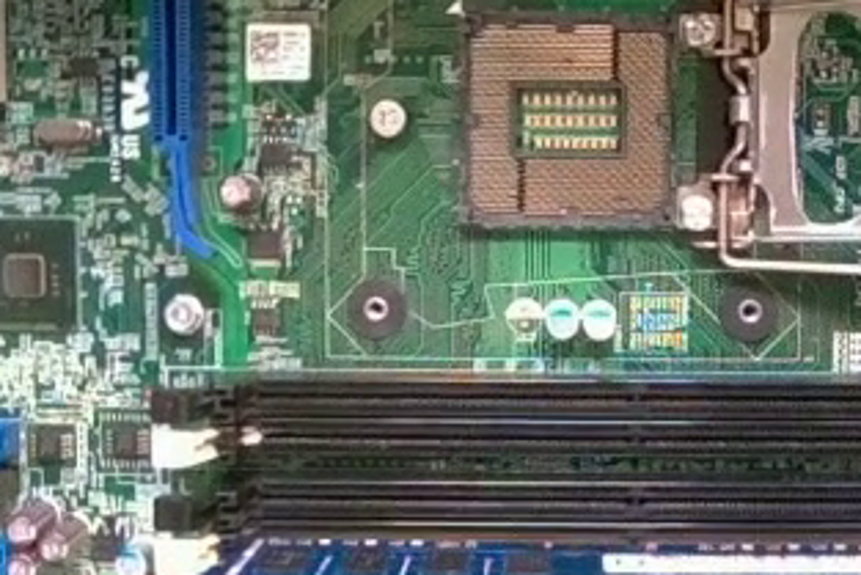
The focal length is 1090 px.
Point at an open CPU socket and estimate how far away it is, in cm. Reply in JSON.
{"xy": [581, 122], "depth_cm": 21.6}
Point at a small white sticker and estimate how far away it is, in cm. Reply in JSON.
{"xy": [276, 45], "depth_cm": 21.6}
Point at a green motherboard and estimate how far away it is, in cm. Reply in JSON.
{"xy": [394, 248], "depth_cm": 21.9}
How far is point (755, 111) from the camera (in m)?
0.21
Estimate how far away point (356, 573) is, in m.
0.19
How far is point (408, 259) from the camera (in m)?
0.22
